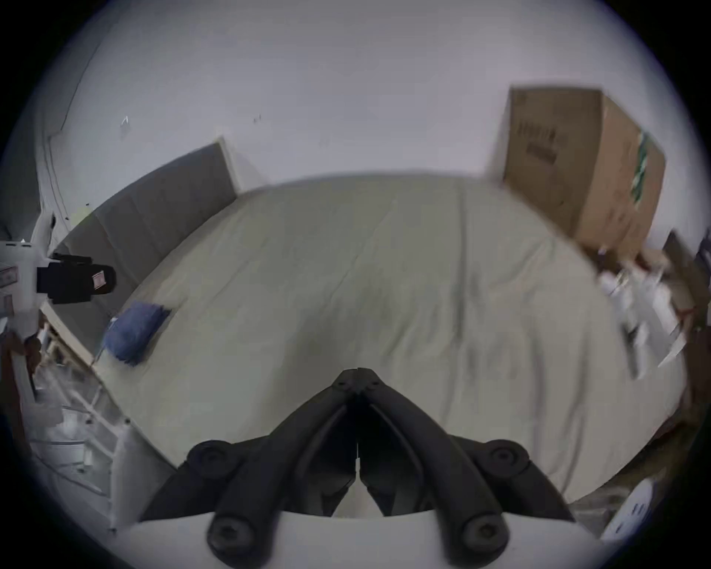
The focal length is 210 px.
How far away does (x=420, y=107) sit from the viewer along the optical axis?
69.6 centimetres

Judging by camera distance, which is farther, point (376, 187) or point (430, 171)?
point (430, 171)

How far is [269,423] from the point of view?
8.52 inches

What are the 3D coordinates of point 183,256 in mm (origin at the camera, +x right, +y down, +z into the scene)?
(-607, -99, 577)

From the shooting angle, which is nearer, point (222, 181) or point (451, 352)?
point (451, 352)

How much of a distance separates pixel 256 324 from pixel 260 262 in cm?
19.3

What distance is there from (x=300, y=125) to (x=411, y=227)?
32.25 inches

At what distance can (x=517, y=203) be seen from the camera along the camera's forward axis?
654mm

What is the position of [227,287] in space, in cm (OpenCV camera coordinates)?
(-29.0, 0.5, 42.1)

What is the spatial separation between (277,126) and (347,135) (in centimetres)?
37.5

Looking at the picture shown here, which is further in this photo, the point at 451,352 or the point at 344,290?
the point at 344,290

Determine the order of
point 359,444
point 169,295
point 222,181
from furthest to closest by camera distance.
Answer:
point 222,181
point 169,295
point 359,444

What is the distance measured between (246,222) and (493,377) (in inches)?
32.41

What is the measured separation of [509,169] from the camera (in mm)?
734

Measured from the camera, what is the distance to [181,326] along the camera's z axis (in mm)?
342

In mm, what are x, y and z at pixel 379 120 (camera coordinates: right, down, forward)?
(110, -754, 773)

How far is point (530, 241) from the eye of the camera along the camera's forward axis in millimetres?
451

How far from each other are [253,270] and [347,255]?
0.223m

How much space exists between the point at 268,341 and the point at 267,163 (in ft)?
3.509

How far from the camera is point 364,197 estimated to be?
71.6cm

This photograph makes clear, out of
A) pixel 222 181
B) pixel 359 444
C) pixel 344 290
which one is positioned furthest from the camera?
pixel 222 181

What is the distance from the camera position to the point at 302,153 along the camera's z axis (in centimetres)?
92.9

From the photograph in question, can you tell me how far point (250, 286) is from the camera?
0.414 meters
